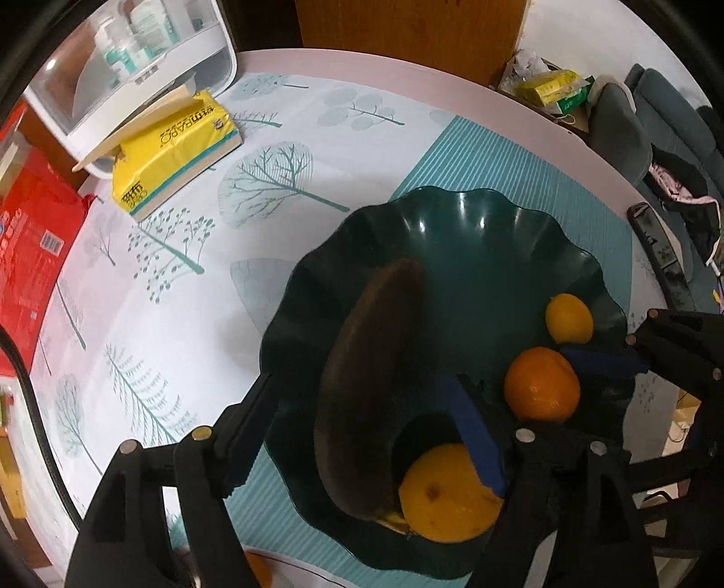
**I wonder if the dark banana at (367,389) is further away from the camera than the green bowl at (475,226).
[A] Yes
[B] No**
[B] No

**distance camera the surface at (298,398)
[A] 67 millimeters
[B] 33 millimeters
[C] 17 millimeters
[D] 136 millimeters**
[D] 136 millimeters

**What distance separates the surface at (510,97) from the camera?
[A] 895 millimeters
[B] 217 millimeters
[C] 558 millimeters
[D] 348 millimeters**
[A] 895 millimeters

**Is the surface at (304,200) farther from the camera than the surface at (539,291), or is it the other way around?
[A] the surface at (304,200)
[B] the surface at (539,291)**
[A] the surface at (304,200)

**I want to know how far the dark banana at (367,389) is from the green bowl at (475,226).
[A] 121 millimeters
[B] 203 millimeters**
[A] 121 millimeters

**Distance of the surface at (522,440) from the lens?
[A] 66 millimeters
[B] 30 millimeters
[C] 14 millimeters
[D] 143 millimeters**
[A] 66 millimeters

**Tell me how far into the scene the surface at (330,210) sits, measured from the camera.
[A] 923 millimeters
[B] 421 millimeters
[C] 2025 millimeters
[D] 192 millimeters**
[D] 192 millimeters

